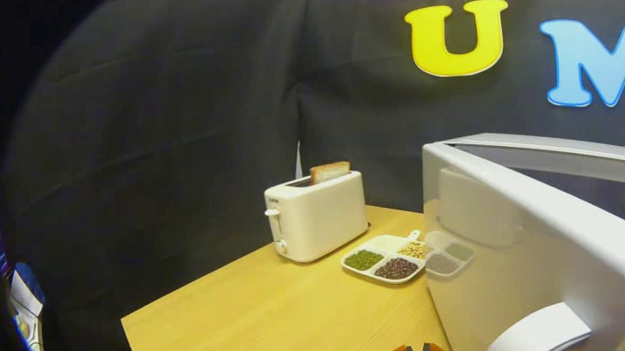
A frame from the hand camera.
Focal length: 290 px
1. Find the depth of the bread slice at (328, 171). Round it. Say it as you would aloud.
Twenty-three inches.
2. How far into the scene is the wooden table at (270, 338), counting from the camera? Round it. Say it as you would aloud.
Fourteen inches.
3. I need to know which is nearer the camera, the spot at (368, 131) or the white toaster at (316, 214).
The white toaster at (316, 214).
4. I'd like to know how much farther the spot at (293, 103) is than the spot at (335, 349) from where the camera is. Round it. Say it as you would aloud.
Twenty-nine inches.
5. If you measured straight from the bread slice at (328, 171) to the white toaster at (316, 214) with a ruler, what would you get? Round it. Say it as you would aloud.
Four inches.
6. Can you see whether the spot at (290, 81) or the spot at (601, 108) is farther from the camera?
The spot at (290, 81).
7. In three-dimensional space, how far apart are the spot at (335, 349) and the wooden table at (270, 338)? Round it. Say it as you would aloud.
Four inches.
